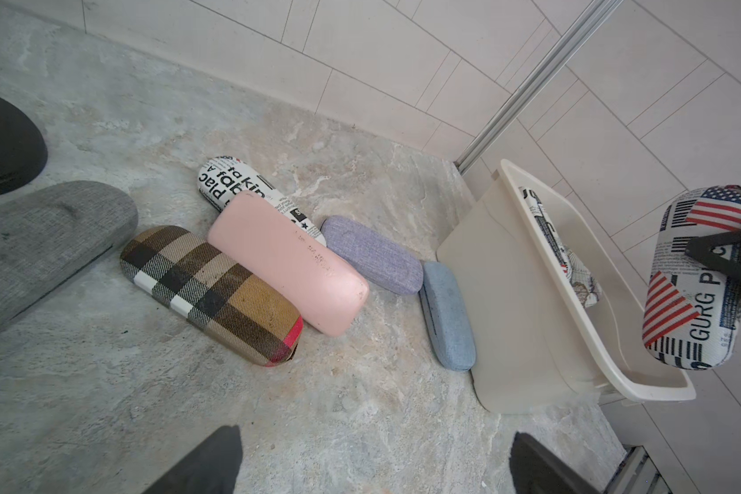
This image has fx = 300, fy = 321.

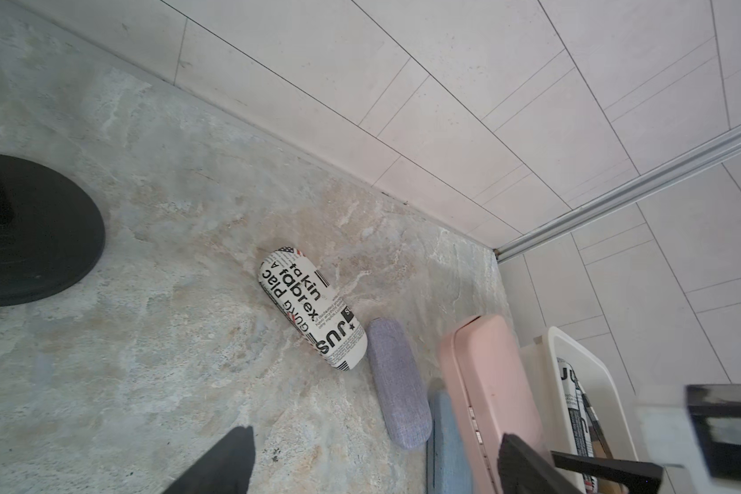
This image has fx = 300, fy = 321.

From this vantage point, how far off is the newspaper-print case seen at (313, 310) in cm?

34 cm

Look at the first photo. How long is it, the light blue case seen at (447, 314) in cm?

15 cm

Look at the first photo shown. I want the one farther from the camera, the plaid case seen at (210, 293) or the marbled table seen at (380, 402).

The marbled table

